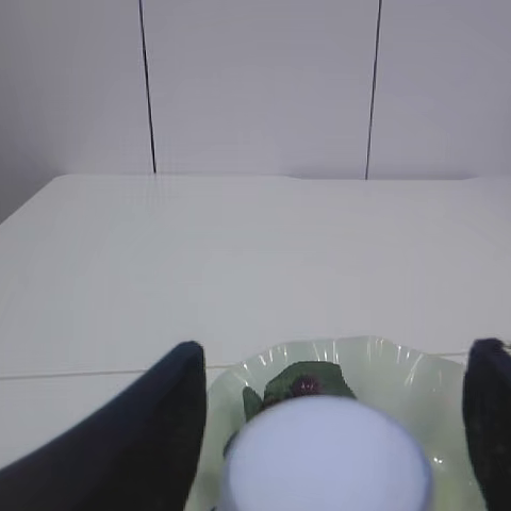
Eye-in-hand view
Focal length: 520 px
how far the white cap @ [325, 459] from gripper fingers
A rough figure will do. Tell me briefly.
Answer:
The distance separating the white cap @ [325, 459] from the fingertips is 3 cm.
